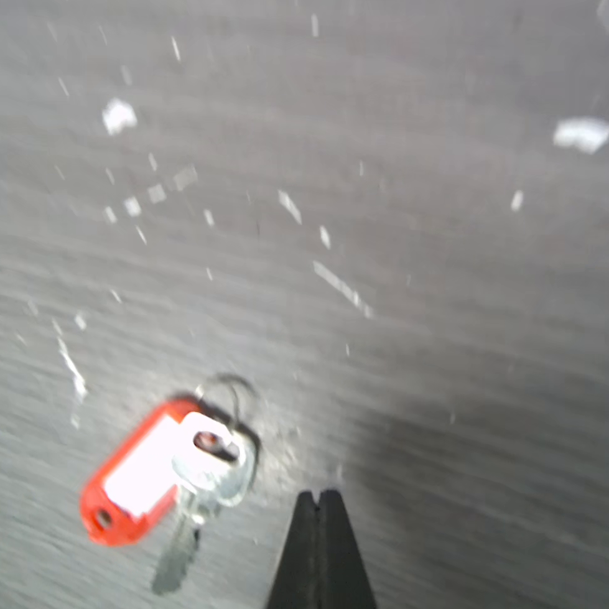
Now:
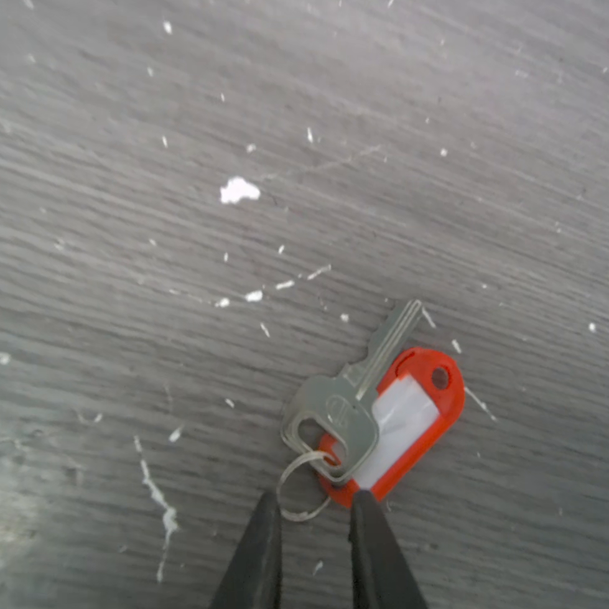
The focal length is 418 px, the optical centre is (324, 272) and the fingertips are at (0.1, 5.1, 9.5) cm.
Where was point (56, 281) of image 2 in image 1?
[6, 211]
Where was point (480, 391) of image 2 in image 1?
[352, 284]
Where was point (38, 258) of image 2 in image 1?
out of view
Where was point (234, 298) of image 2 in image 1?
[117, 211]
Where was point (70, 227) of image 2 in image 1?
[12, 171]
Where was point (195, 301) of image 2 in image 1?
[90, 216]
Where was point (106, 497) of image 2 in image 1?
[40, 364]
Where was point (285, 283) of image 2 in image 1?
[157, 194]
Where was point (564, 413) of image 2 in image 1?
[462, 308]
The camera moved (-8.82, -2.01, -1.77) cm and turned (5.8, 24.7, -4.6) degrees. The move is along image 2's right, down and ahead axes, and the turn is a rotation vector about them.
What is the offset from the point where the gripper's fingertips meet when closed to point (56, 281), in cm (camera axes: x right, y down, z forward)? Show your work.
In image 1: (6, 211)
Lens distortion: small
Without the rotation = (6, 211) rotated by (-5.8, -24.7, 4.6) degrees = (-435, 176)
Shift in x = -435 - 56 = -491 px
Pixels from centre = -435 - 324 = -759 px
Depth = (focal length * move right - pixels from centre * move ahead) / shift = (418 * (-8.82) - (-759) * (-1.77)) / (-491) = (-3686.76 - 1343.43) / (-491) = -5030.19 / (-491) = 10.2 cm
Right of the camera = (x - centre x) * depth / focal length = (56 - 324) * 10.2 / 418 = -6.5 cm
Down from the camera = (y - centre y) * depth / focal length = (281 - 272) * 10.2 / 418 = 0.2 cm
Offset = (right, down, depth) - fingertips = (-6.5, 0.2, 10.2) - (0.1, 5.1, 9.5) = (-6.6, -4.9, 0.7) cm
If I closed now, would that point be between the fingertips? no
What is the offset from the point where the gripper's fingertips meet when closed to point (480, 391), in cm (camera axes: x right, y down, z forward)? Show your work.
In image 1: (352, 284)
Lens distortion: small
Without the rotation = (352, 284) rotated by (-5.8, -24.7, 4.6) degrees = (161, 324)
Shift in x = 161 - 480 = -319 px
Pixels from centre = 161 - 324 = -163 px
Depth = (focal length * move right - pixels from centre * move ahead) / shift = (418 * (-8.82) - (-163) * (-1.77)) / (-319) = (-3686.76 - 288.51) / (-319) = -3975.27 / (-319) = 12.5 cm
Right of the camera ≈ 4.7 cm
Down from the camera ≈ 3.3 cm
Offset = (right, down, depth) - fingertips = (4.7, 3.3, 12.5) - (0.1, 5.1, 9.5) = (4.6, -1.8, 3.0) cm
If I closed now, would that point be between the fingertips? no
